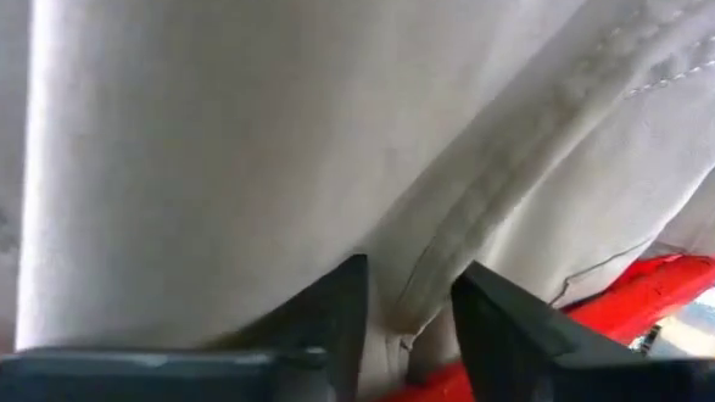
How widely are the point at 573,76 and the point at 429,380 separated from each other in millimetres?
94

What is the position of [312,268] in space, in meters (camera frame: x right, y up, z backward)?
(-0.011, -0.017, -0.098)

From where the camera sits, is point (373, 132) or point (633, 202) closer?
point (373, 132)

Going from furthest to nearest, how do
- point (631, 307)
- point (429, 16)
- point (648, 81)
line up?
point (631, 307) → point (648, 81) → point (429, 16)

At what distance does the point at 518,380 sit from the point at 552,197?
0.222 ft

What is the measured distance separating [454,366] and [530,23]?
0.096m

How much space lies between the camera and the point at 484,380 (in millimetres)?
80

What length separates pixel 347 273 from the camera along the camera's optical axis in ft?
0.295

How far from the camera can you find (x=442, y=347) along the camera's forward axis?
0.377 ft

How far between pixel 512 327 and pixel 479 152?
4.6 centimetres

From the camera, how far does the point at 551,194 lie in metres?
0.116

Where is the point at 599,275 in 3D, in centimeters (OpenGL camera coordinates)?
(9.6, -3.0, -15.3)

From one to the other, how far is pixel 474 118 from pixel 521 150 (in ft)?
0.053

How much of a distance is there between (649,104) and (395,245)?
3.46 inches

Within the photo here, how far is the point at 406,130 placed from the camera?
8.8 cm

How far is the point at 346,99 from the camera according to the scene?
80mm

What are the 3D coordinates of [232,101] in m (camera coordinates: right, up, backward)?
(-0.023, 0.018, -0.072)

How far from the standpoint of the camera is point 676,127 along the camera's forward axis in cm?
12.6

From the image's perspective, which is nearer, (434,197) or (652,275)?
(434,197)

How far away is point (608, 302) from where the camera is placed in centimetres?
16.3

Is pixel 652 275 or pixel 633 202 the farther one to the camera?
pixel 652 275

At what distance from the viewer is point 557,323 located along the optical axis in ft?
0.217

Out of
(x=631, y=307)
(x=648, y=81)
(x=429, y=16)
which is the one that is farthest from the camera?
(x=631, y=307)
